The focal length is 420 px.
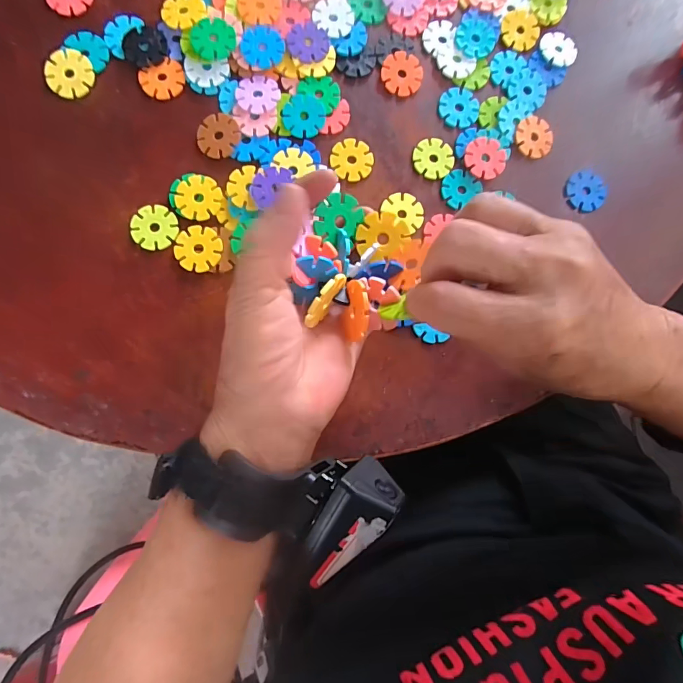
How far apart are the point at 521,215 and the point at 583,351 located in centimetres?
6.0

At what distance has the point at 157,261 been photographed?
0.947ft

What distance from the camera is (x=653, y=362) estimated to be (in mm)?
183

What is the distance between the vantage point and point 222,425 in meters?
0.192

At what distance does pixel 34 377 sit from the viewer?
268 mm

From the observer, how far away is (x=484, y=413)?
0.297 metres

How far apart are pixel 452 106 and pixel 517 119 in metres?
0.051

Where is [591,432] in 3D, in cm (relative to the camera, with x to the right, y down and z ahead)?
(20.8, 7.6, 34.7)

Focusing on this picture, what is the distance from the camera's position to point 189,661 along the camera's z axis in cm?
18.0

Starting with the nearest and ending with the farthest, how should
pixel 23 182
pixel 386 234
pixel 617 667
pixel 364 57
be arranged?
pixel 617 667, pixel 386 234, pixel 23 182, pixel 364 57

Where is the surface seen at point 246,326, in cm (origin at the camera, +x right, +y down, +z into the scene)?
(-4.3, -0.7, 18.5)

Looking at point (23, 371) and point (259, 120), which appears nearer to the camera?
point (23, 371)

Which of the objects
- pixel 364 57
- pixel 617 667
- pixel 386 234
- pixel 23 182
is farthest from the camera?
pixel 364 57

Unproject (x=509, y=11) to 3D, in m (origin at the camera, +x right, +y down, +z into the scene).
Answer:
(0.134, -0.263, 0.331)

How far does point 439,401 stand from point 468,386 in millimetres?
24

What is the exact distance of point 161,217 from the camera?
0.290 m

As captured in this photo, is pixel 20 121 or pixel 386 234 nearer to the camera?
pixel 386 234

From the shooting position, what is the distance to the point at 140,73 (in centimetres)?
29.8

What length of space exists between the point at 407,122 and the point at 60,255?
26.3 cm

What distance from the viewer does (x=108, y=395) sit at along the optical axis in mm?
272

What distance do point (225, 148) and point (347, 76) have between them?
4.30 inches

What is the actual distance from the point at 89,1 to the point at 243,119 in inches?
5.64

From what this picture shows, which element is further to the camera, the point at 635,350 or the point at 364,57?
the point at 364,57
